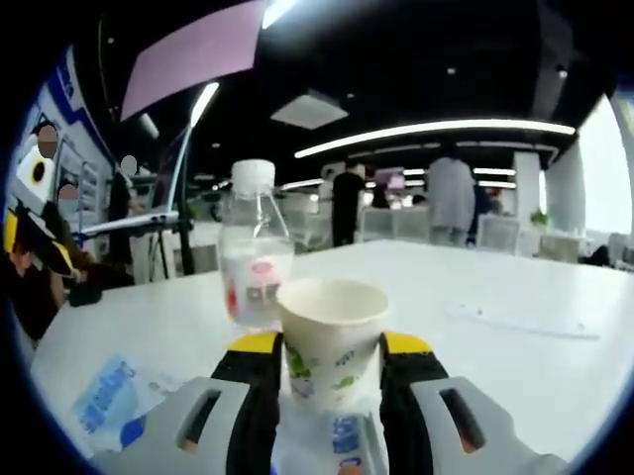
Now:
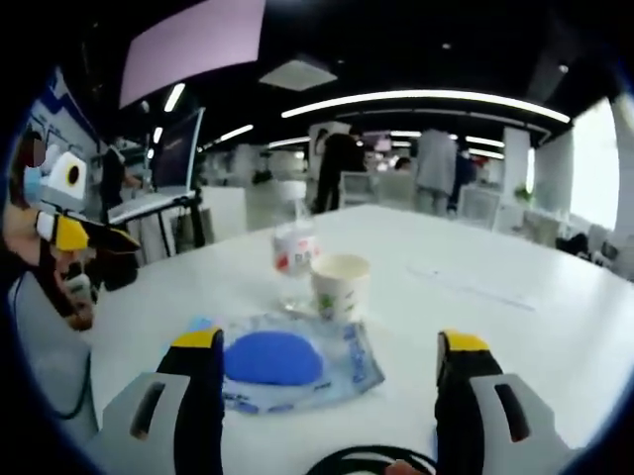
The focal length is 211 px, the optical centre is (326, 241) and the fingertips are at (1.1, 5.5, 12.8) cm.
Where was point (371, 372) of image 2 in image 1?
out of view
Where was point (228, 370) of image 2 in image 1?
out of view
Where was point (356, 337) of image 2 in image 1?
[357, 449]
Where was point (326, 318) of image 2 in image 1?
[300, 395]
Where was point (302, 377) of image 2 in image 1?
out of view
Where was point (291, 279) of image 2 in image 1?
[247, 327]
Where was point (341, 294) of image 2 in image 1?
[328, 356]
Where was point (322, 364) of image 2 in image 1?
out of view
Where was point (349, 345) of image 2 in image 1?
[342, 465]
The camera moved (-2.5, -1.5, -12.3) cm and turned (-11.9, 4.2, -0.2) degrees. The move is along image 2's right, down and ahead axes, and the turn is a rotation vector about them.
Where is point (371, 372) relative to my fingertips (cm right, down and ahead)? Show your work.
Match in image 1: out of view, so can't triangulate
Depth ≈ 16.6 cm
Right of the camera ≈ 4.1 cm
Down from the camera ≈ 12.3 cm
Offset = (right, down, depth) - fingertips = (4.1, 12.3, 16.6) - (1.1, 5.5, 12.8) = (3.0, 6.8, 3.8) cm
Between the fingers? no
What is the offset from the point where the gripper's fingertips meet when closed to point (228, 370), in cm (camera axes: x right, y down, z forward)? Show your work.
Match in image 1: out of view, so can't triangulate
Depth ≈ 16.9 cm
Right of the camera ≈ -10.2 cm
Down from the camera ≈ 13.3 cm
Offset = (right, down, depth) - fingertips = (-10.2, 13.3, 16.9) - (1.1, 5.5, 12.8) = (-11.3, 7.8, 4.1) cm
Between the fingers? no
